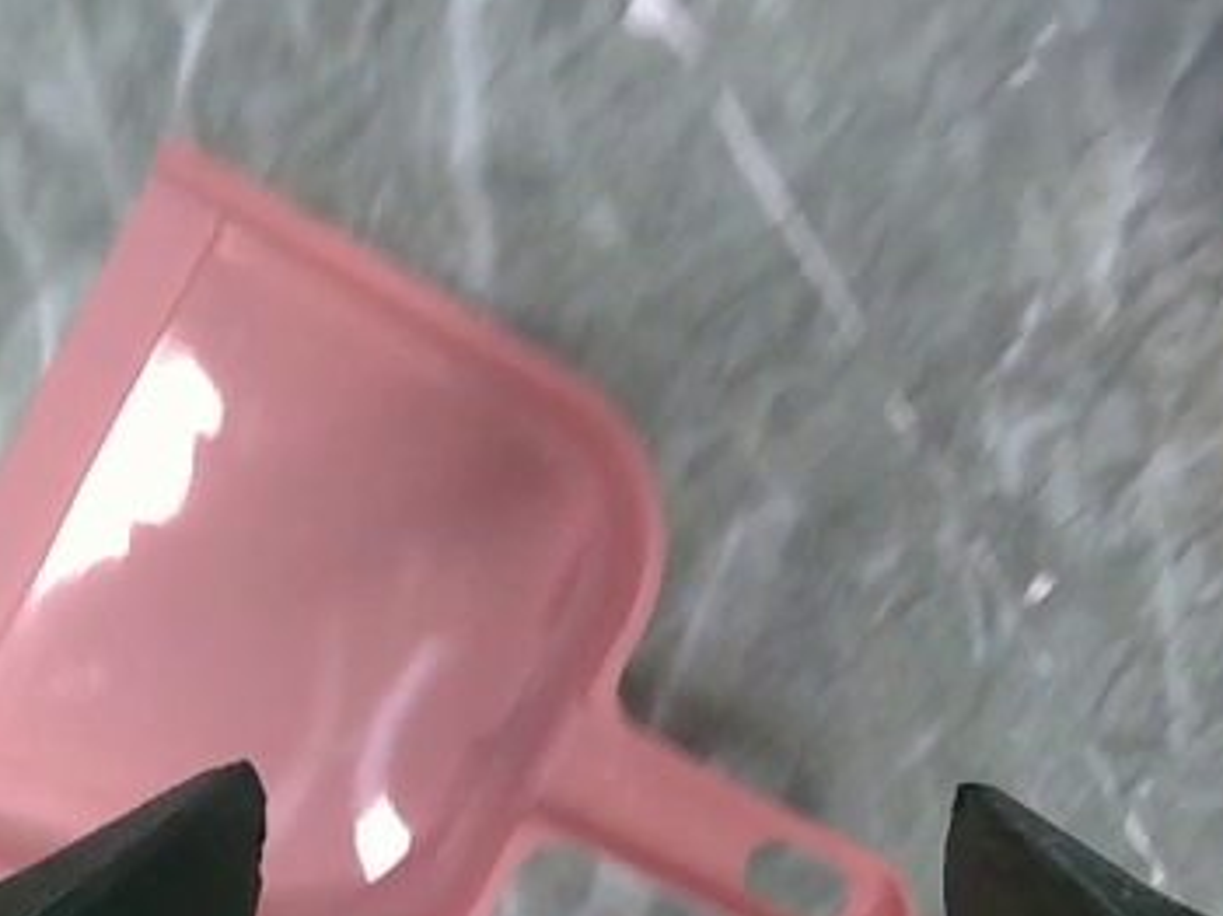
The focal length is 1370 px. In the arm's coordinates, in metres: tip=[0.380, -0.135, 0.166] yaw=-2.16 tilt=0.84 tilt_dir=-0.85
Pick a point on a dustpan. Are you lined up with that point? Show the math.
Dustpan: at (305, 526)
Where the gripper would land if lowered vertically: (442, 674)
Gap right in the picture ≈ -0.029 m
Gap up in the picture ≈ 0.032 m
Picture right, in the arm's axes = (cos(yaw), sin(yaw)) = (cos(-2.16), sin(-2.16)) = (-0.556, -0.831)
Picture up, in the arm's axes = (-sin(yaw), cos(yaw)) = (0.831, -0.556)
Move = gap right × picture right + gap up × picture up = -0.029 × (-0.556, -0.831) + 0.032 × (0.831, -0.556) = (0.043, 0.006) m
Goal = tip + move = (0.380, -0.135) + (0.043, 0.006) = (0.423, -0.129) m
Length of the move = √(0.043² + 0.006²) = 0.043 m
Lined up (within 0.02 m)? 0.043 ≥ 0.02, so no
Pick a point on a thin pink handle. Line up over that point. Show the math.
Thin pink handle: at (627, 795)
Where the gripper would land if lowered vertically: (442, 674)
Gap right in the picture ≈ 0.034 m
Gap up in the picture ≈ -0.022 m
Picture right, in the arm's axes = (cos(yaw), sin(yaw)) = (cos(-2.16), sin(-2.16)) = (-0.556, -0.831)
Picture up, in the arm's axes = (-sin(yaw), cos(yaw)) = (0.831, -0.556)
Move = gap right × picture right + gap up × picture up = 0.034 × (-0.556, -0.831) + (-0.022) × (0.831, -0.556) = (-0.037, -0.016) m
Goal = tip + move = (0.380, -0.135) + (-0.037, -0.016) = (0.343, -0.151) m
Length of the move = √((-0.037)² + (-0.016)²) = 0.040 m
Lined up before moving (within 0.02 m)? 0.040 ≥ 0.02, so no
